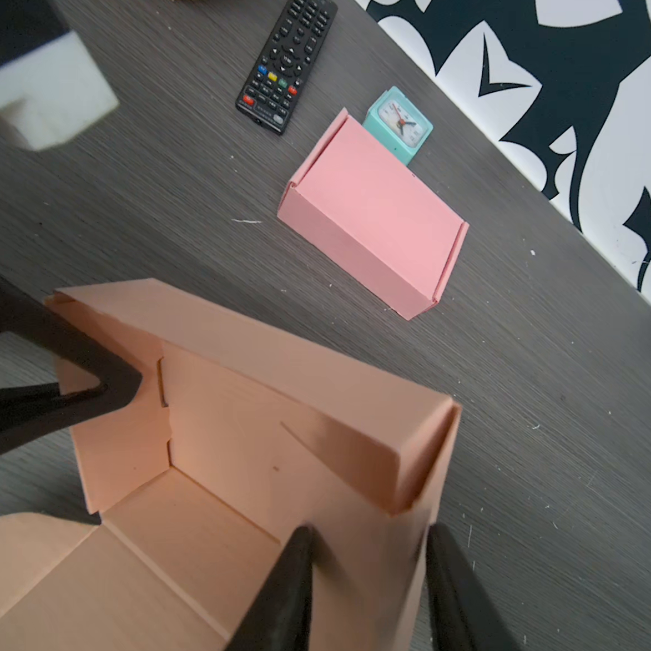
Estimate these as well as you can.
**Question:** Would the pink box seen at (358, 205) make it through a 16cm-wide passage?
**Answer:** Yes.

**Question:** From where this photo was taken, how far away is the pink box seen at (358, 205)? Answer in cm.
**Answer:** The pink box seen at (358, 205) sits about 31.1cm away.

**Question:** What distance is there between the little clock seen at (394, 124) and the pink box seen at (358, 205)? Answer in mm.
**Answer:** Looks like 129mm.

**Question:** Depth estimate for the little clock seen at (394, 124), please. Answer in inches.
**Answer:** About 15.1in.

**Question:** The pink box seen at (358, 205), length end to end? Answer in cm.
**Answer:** It's 15.2cm long.

